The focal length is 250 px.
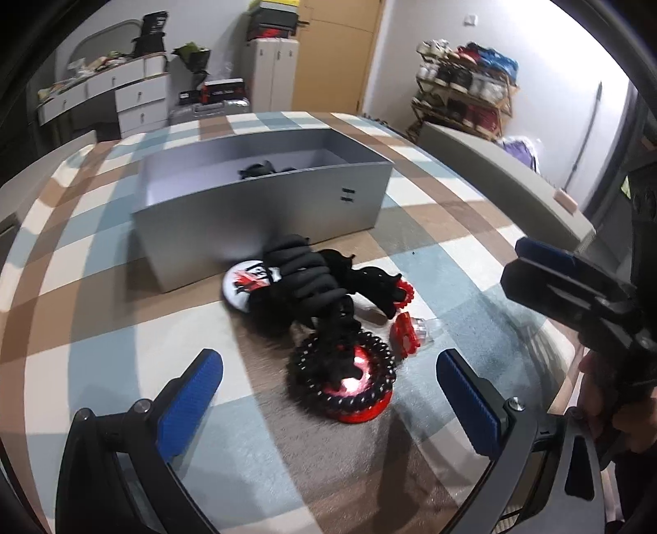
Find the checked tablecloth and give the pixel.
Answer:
(102, 311)

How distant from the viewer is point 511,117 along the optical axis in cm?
97.7

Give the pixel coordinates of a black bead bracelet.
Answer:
(345, 369)

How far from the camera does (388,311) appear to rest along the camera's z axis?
14.4 cm

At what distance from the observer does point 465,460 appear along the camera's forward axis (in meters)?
0.099

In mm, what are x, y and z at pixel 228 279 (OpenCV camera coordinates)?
(-62, -1, 148)

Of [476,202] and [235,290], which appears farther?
[476,202]

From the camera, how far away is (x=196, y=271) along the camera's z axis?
0.146m

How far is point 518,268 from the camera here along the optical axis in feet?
0.272

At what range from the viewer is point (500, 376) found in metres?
0.137

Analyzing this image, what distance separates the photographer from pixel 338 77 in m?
1.741

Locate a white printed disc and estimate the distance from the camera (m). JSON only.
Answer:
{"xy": [246, 287], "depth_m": 0.147}

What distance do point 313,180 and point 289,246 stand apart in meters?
0.055

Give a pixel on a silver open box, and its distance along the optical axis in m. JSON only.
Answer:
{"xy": [263, 205], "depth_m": 0.142}

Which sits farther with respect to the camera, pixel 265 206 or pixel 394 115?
pixel 394 115

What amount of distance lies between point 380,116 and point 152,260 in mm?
2505

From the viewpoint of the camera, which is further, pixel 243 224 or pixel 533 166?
pixel 533 166

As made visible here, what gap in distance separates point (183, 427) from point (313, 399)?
6.4cm

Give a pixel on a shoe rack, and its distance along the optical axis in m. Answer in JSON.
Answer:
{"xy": [464, 95], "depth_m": 1.024}

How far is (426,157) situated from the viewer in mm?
407

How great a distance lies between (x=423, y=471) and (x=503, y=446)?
0.070 metres

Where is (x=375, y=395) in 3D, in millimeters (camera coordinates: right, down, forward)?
(22, 54, 109)
